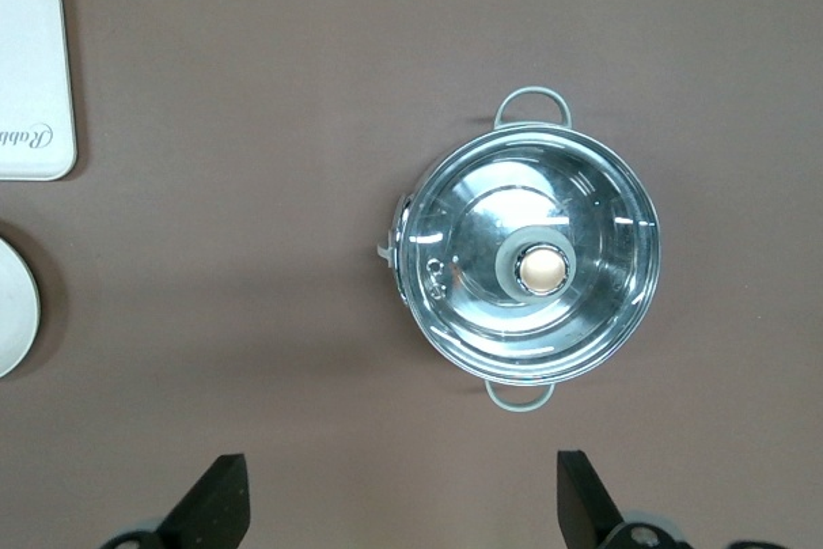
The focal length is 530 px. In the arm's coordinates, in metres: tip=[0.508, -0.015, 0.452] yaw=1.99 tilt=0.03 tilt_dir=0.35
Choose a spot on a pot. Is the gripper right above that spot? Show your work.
Pot: pixel (523, 248)
Spot straight below the gripper: (423, 280)
Error right in the picture ≈ 0.085 m
Error up in the picture ≈ 0.036 m
Picture right, in the arm's axes = (cos(yaw), sin(yaw)) = (cos(1.99), sin(1.99)) = (-0.407, 0.913)
Picture up, in the arm's axes = (-sin(yaw), cos(yaw)) = (-0.913, -0.407)
Move = error right × picture right + error up × picture up = 0.085 × (-0.407, 0.913) + 0.036 × (-0.913, -0.407) = (-0.067, 0.063) m
Goal = tip + move = (0.508, -0.015) + (-0.067, 0.063) = (0.441, 0.048) m
Distance to move = √((-0.067)² + 0.063²) = 0.092 m
Lined up (within 0.02 m)? 0.092 ≥ 0.02, so no
